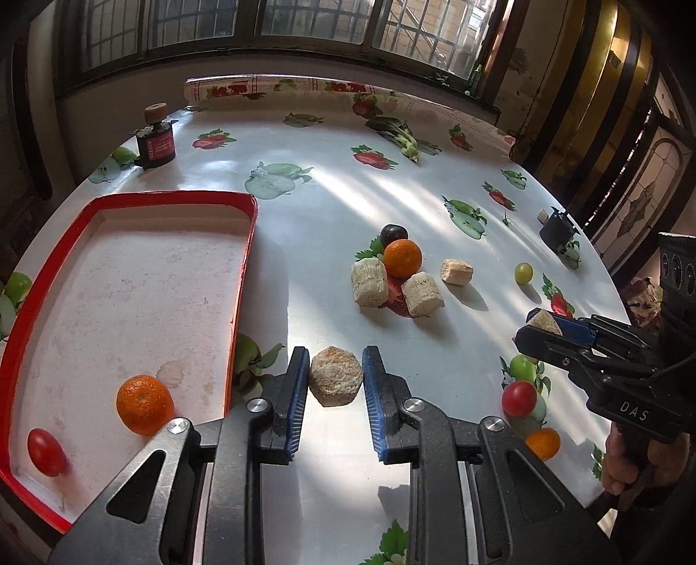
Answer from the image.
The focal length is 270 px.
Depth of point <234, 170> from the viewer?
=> 31.3 centimetres
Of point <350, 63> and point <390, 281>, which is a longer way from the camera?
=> point <350, 63>
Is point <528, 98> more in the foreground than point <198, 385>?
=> no
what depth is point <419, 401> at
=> 8.0 centimetres
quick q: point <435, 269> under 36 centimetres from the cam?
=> yes
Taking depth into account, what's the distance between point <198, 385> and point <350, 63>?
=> 137.7 centimetres
